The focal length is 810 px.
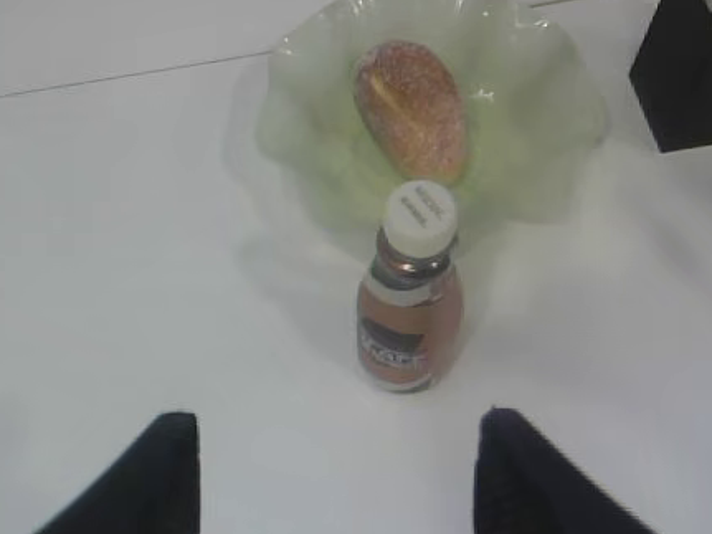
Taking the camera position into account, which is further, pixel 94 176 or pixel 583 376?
pixel 94 176

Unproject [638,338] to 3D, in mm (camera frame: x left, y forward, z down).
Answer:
(-170, 501, 43)

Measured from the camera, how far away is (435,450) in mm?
469

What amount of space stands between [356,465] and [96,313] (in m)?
0.191

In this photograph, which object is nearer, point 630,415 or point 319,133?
point 630,415

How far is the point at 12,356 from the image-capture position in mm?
499

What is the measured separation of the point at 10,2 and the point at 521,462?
0.661 metres

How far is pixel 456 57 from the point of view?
1.911 ft

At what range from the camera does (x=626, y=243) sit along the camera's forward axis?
1.744ft

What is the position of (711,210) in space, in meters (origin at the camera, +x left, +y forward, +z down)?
(-0.231, 0.542, -0.037)

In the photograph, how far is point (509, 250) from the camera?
1.742 feet

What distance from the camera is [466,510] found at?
453 millimetres

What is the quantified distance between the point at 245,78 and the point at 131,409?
26.0cm

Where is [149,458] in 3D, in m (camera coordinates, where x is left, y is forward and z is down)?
(0.025, 0.100, 0.024)

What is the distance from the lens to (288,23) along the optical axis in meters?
0.626

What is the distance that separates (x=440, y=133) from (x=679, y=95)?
157 millimetres

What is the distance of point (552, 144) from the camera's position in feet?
1.763

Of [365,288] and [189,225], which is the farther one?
[189,225]

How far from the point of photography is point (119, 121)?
23.01 inches

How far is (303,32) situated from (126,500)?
49.6 centimetres

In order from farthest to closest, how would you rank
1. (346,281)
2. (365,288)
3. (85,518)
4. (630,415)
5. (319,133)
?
(319,133), (346,281), (630,415), (365,288), (85,518)

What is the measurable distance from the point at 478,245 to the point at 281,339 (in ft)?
0.467

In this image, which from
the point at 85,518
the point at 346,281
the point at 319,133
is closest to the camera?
the point at 85,518
